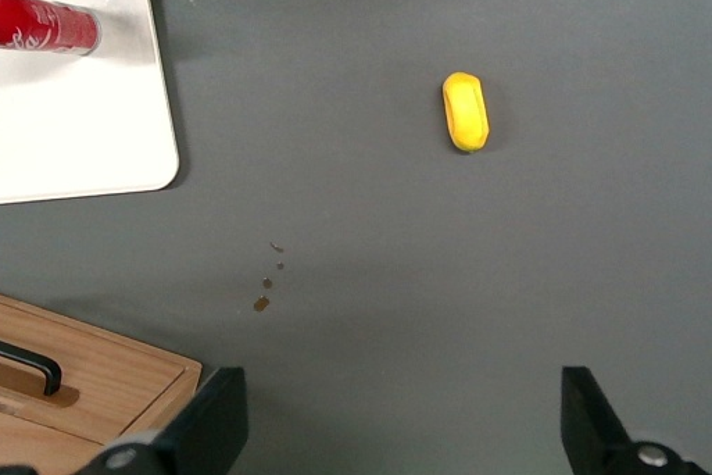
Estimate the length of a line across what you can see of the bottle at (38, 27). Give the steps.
Real span: about 4.6 cm
Endpoints: (37, 49), (41, 1)
Span in pixels = sqrt((41 - 37)^2 + (49 - 1)^2) = 48 px
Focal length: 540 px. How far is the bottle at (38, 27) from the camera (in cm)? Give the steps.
Distance = focal length * real span / span in pixels = 540 * 4.6 / 48 = 51.8 cm
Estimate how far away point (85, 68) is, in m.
0.59
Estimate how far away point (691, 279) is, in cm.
62.2
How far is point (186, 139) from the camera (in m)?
0.60
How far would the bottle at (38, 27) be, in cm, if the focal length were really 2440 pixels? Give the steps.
Distance = focal length * real span / span in pixels = 2440 * 4.6 / 48 = 233.8 cm
